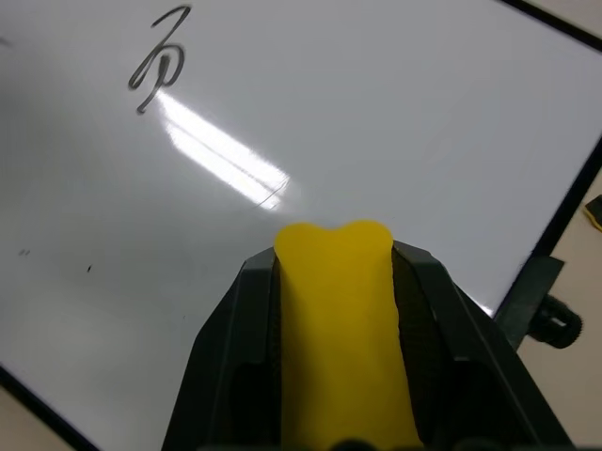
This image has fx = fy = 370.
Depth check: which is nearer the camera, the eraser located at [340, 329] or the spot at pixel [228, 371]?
the spot at pixel [228, 371]
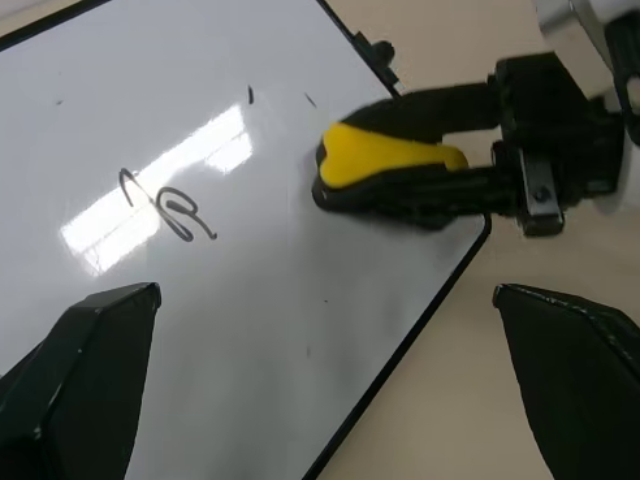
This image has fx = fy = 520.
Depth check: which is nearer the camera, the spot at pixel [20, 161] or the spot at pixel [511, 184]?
the spot at pixel [20, 161]
